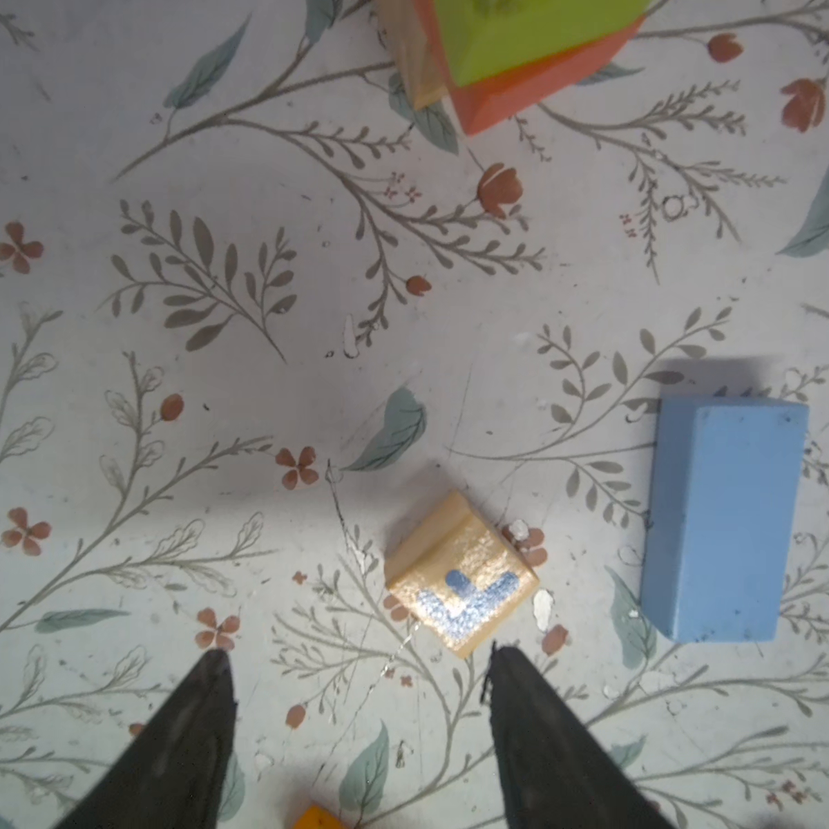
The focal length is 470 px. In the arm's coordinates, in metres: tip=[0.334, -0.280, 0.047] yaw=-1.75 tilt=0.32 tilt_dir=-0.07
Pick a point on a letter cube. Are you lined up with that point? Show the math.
Letter cube: at (461, 573)
Where the gripper would land: (370, 568)
Gap right in the image ≈ 0.024 m
Gap up in the image ≈ 0.005 m
Image right, in the arm's axes = (cos(yaw), sin(yaw)) = (cos(-1.75), sin(-1.75)) = (-0.178, -0.984)
Image up, in the arm's axes = (-sin(yaw), cos(yaw)) = (0.984, -0.178)
Move = gap right · image right + gap up · image up = 0.024 · (-0.178, -0.984) + 0.005 · (0.984, -0.178) = (0.001, -0.025) m
Target = tip + move = (0.334, -0.280) + (0.001, -0.025) = (0.335, -0.305) m
Distance to move = √(0.001² + (-0.025)²) = 0.025 m
Lined up (within 0.02 m)? 0.025 ≥ 0.02, so no
